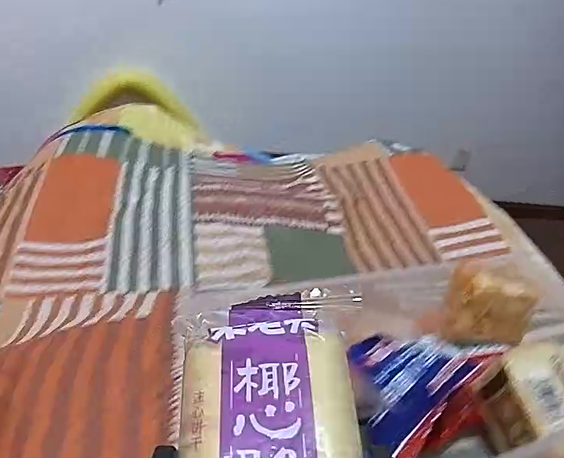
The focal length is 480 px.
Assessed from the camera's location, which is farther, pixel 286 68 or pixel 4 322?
pixel 286 68

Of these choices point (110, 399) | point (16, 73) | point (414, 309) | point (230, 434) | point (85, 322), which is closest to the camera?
point (230, 434)

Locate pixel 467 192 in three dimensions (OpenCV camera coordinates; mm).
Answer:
(283, -65, 706)

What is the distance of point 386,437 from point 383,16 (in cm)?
160.7

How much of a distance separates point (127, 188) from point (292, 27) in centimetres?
108.3

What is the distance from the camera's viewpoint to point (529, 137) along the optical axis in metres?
1.935

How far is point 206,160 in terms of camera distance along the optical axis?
806 millimetres

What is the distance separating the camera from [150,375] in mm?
313

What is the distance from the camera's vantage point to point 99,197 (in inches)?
24.57

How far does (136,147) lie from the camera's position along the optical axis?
2.474ft

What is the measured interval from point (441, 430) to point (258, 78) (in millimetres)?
1464

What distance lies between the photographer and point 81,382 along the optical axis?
299 millimetres

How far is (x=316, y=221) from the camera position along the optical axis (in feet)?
2.099

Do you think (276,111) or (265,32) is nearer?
(265,32)

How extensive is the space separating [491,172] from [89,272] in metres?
1.879

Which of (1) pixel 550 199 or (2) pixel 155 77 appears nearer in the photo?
(2) pixel 155 77

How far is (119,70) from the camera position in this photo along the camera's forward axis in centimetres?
142.9

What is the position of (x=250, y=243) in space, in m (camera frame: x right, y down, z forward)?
(-0.037, 0.016, 0.575)

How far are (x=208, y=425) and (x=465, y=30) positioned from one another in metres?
1.865

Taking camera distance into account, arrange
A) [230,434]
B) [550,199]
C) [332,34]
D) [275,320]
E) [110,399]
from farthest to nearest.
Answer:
[550,199] → [332,34] → [110,399] → [275,320] → [230,434]

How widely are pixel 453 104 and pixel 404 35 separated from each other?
0.354m

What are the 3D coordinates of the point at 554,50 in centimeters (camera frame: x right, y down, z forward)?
(113.7, -82.6, 173.5)

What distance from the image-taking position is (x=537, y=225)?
2086 mm
